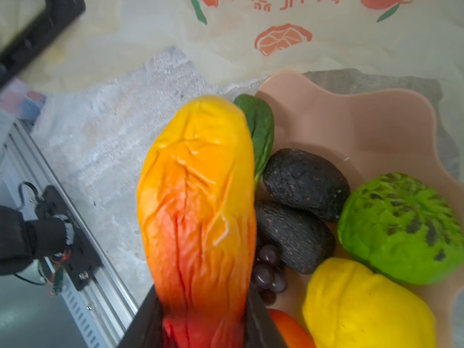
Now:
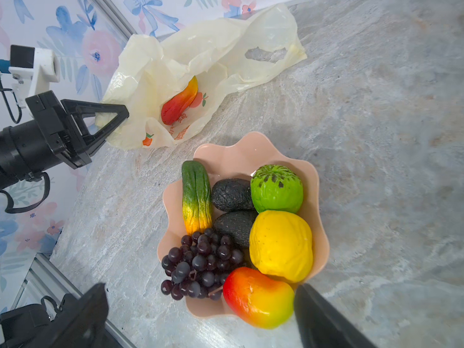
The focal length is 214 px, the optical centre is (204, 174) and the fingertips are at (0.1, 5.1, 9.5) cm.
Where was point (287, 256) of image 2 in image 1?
out of view
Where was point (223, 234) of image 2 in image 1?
[266, 241]
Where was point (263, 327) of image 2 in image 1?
out of view
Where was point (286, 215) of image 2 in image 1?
[416, 311]
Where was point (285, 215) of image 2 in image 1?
[415, 310]
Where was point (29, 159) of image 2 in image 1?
out of view
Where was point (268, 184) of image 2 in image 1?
[412, 242]
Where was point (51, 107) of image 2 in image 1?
out of view
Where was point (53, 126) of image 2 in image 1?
out of view
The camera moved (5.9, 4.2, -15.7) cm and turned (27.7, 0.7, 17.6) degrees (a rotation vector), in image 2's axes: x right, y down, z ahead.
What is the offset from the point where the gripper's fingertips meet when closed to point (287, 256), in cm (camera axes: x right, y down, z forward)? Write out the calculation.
Same point in image 1: out of view, so can't triangulate
Depth by eye ≈ 22.5 cm
Right of the camera ≈ 8.8 cm
Down from the camera ≈ 8.1 cm
Offset = (right, down, depth) - fingertips = (8.8, 8.1, 22.5) - (0.1, 5.1, 9.5) = (8.7, 3.0, 13.0) cm
Between the fingers? no
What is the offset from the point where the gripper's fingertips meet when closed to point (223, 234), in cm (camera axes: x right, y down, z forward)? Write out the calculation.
Same point in image 1: (266, 241)
Lens distortion: small
With the camera's turn undone = (266, 241) rotated by (-27.7, -0.7, -17.6) degrees = (324, 352)
Parallax in y = 352 - 234 = 118 px
Pixels from centre = 352 - 174 = 178 px
Depth = (focal length · move down - pixels from centre · move ahead) / parallax = (214 · 4.2 - 178 · (-15.7)) / 118 = (898.8 - (-2794.6)) / 118 = 3693.4 / 118 = 31.3 cm
Right of the camera ≈ 2.7 cm
Down from the camera ≈ 8.3 cm
Offset = (right, down, depth) - fingertips = (2.7, 8.3, 31.3) - (0.1, 5.1, 9.5) = (2.6, 3.2, 21.8) cm
Between the fingers? no
